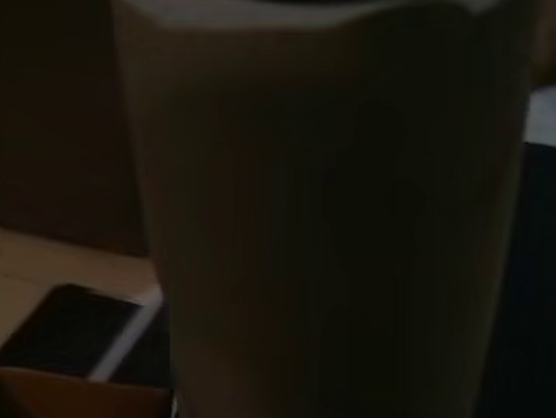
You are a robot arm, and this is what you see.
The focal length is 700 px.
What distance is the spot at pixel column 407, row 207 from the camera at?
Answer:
4.8cm
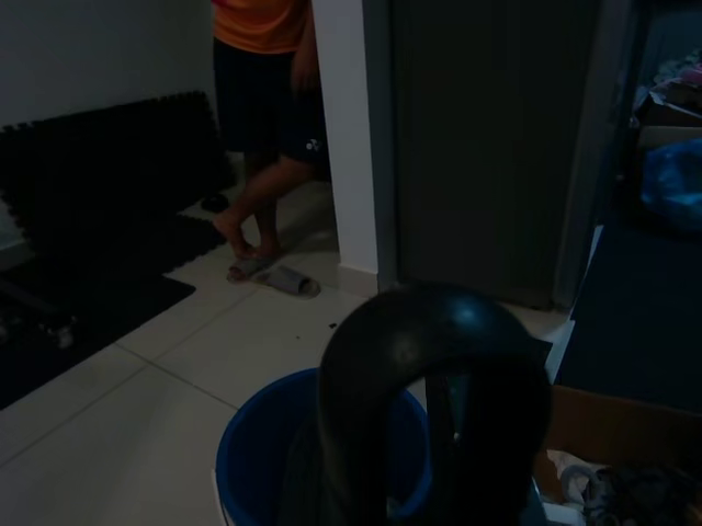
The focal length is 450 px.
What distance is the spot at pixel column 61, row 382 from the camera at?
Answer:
117.9cm
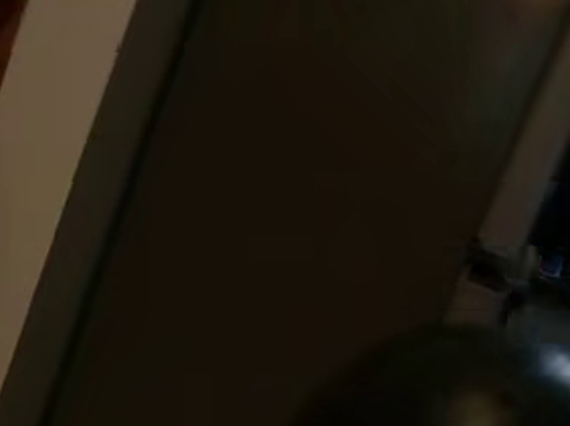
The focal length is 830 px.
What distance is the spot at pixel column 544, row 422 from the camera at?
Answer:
7.6cm
